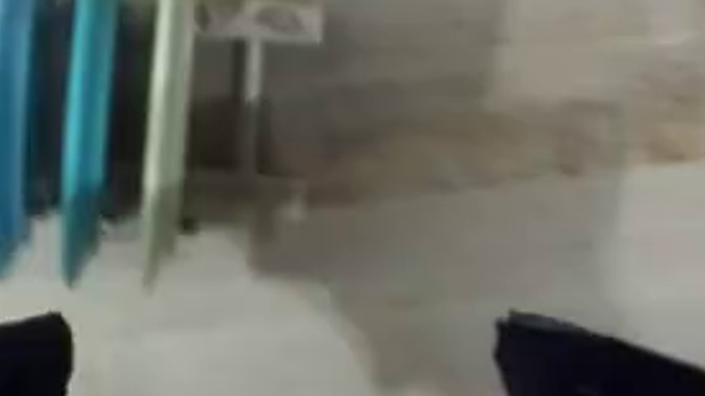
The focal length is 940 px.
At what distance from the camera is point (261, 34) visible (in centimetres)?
35.0

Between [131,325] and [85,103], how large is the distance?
0.450 ft

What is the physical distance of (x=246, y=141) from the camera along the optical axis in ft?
1.19

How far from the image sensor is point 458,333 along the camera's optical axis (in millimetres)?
391

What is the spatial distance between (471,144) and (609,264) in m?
0.08

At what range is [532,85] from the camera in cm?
37.3

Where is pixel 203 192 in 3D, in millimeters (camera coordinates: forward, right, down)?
(360, -58, -2)

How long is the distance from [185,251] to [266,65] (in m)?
0.08

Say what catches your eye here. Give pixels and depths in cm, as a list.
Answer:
- dish rack (226, 57): 36.2 cm

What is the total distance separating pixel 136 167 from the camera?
0.36 meters

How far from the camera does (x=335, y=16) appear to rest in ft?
1.19

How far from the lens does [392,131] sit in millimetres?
374

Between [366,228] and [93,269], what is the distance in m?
0.11

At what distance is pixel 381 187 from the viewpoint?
0.38 m

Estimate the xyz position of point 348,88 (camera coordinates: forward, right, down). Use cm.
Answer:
(36.9, -0.2, -4.2)
